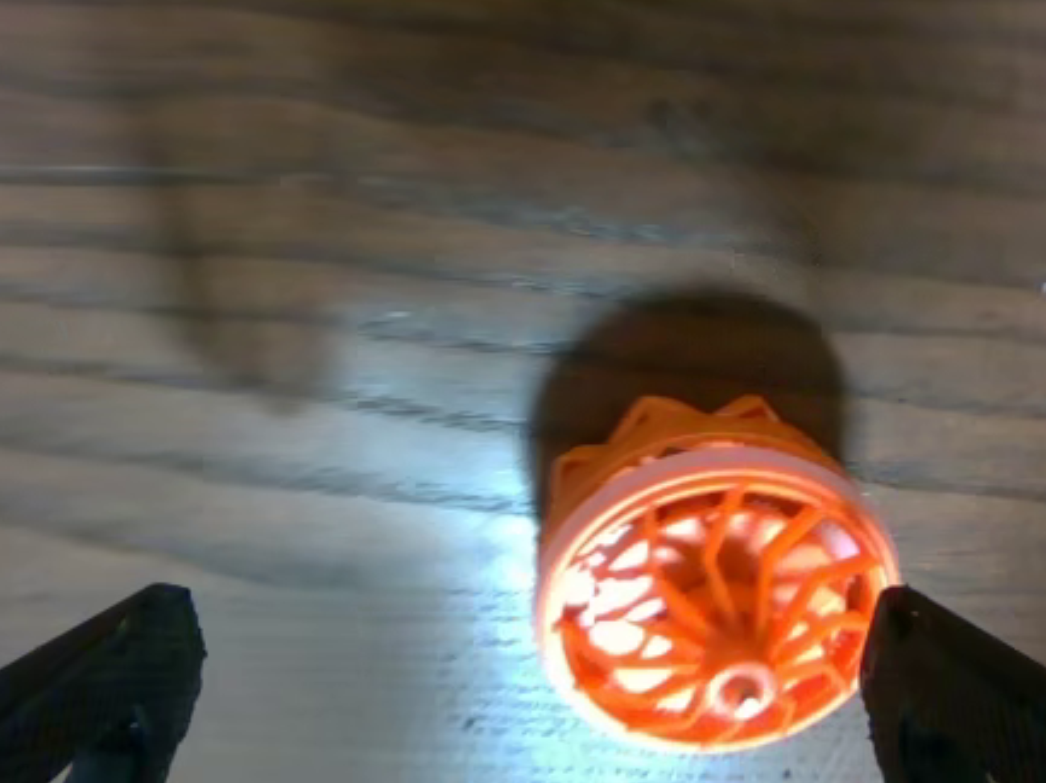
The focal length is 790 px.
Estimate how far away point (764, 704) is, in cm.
10.8
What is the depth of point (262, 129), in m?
0.106
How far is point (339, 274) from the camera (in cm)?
11.4
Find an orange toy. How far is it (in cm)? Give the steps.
Pixel: (718, 569)
Opposite edges: (539, 573), (897, 573)
Size in the image = 897 - 539 = 358 px
True size ~ 4.8 cm
Depth = focal length * true size / size in the image = 790 * 4.8 / 358 = 10.6 cm
